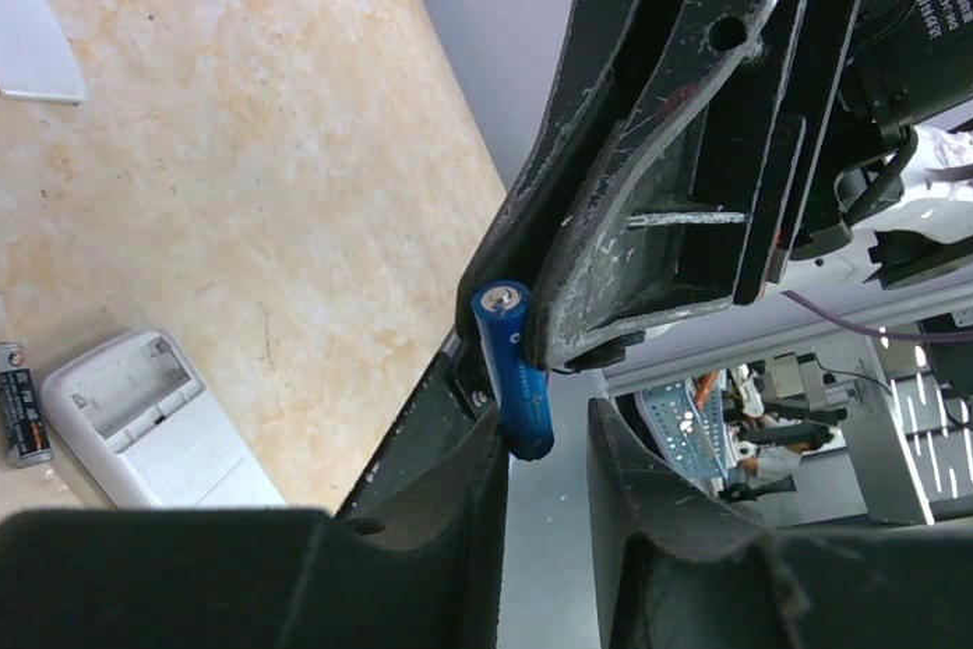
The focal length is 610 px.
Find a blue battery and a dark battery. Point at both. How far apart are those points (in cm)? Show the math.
Blue battery: at (503, 299), depth: about 10.4 cm
Dark battery: at (30, 450), depth: about 19.8 cm
Difference across the image: about 17.1 cm
Depth difference = 19.8 - 10.4 = 9.4 cm
Distance = sqrt(difference across the image^2 + depth difference^2) = sqrt(17.1^2 + 9.4^2) = 19.5 cm
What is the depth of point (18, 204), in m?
0.223
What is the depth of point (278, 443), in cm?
30.8
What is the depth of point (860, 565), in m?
0.033
